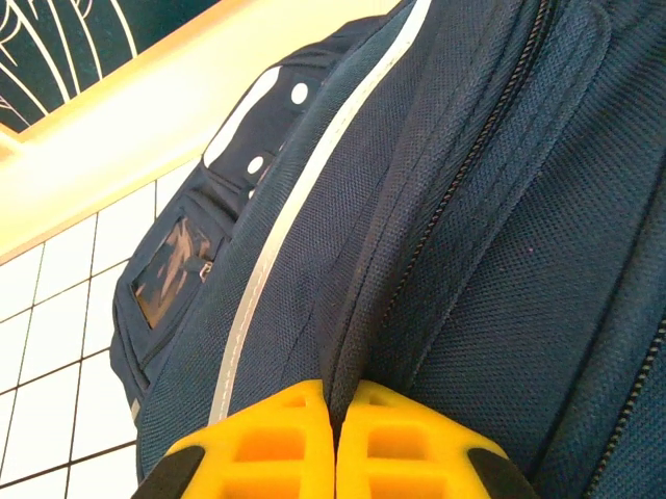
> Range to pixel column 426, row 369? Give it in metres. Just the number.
0.086
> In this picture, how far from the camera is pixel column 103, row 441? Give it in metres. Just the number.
0.374
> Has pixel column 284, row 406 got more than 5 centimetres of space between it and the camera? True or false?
True.
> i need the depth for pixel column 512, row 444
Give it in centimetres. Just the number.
7.6
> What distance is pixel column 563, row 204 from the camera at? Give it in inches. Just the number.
3.2
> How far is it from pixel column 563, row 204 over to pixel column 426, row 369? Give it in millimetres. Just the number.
43
